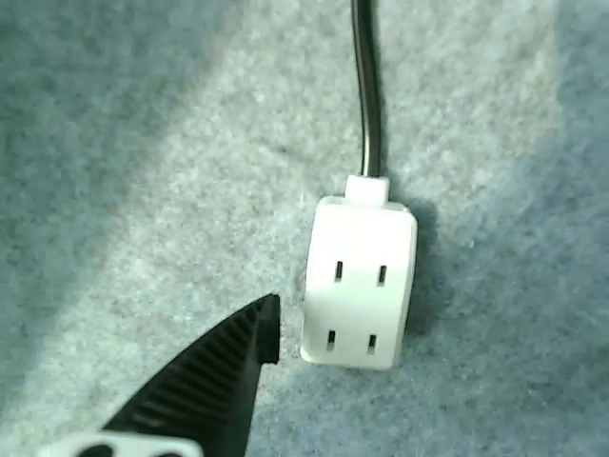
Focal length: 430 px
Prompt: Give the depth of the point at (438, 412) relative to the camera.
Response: 6.7 in

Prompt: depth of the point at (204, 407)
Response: 3.3 in

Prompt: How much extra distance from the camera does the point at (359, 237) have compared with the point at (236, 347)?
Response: 0.9 in

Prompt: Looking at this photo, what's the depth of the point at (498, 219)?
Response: 5.2 in

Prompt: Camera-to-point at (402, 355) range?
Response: 6.3 in

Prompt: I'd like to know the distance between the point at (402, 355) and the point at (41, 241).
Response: 5.7 in

